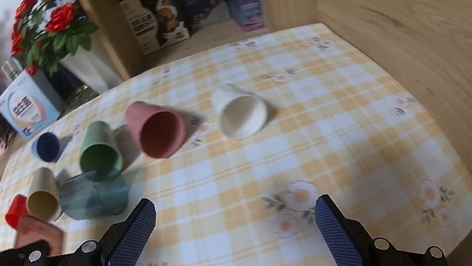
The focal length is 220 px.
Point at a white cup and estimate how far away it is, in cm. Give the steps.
Pixel: (243, 114)
Edge pixels: (218, 115), (265, 103)
Span in the image = √((265 − 218)² + (115 − 103)²) = 49 px
Actual span ≈ 6.3 cm
Depth = focal length × actual span / span in the image = 220 × 6.3 / 49 = 28.3 cm
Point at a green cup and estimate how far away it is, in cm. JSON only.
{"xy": [100, 155], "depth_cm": 31.8}
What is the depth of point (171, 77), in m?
0.46
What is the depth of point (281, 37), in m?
0.47
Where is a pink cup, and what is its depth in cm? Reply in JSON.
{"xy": [157, 130], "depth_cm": 33.2}
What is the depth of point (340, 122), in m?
0.28
